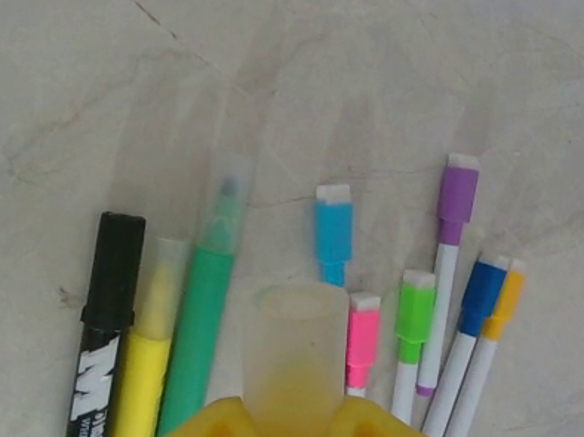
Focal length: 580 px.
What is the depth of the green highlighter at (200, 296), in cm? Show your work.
Actual size ≈ 1.5 cm
Opposite edges: (185, 293), (225, 301)
Size in pixels = √((225 − 185)² + (301 − 293)²) = 41 px
Distance from the camera = focal length × actual size / size in pixels = 580 × 1.5 / 41 = 21.2 cm
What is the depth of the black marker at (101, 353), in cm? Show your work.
Actual size ≈ 1.3 cm
Opposite edges: (80, 349), (121, 357)
Size in pixels = √((121 − 80)² + (357 − 349)²) = 42 px
Distance from the camera = focal length × actual size / size in pixels = 580 × 1.3 / 42 = 18.0 cm
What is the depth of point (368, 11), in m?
0.233
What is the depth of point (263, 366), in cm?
8.3
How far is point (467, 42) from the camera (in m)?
0.258
